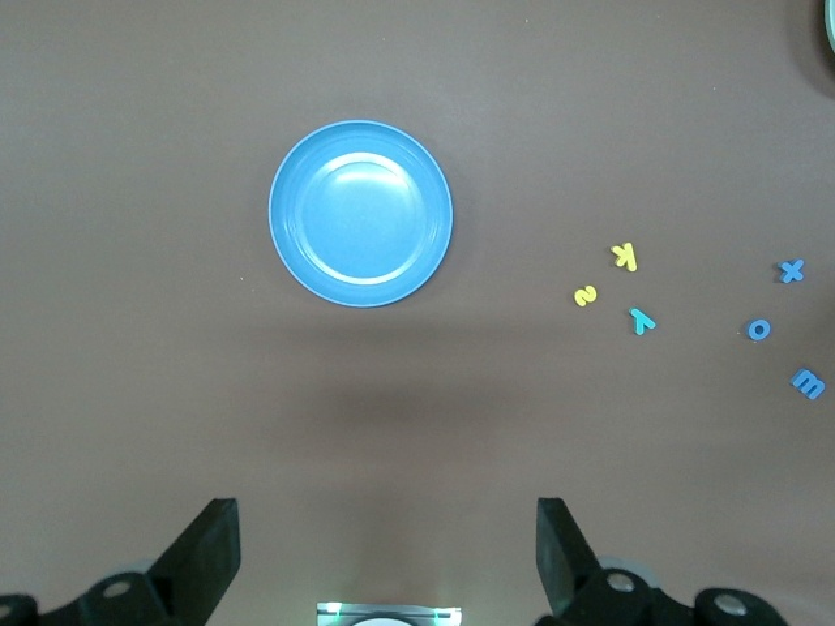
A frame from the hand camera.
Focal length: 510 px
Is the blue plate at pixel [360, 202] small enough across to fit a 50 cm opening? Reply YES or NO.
YES
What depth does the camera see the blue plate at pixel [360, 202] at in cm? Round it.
roughly 56 cm
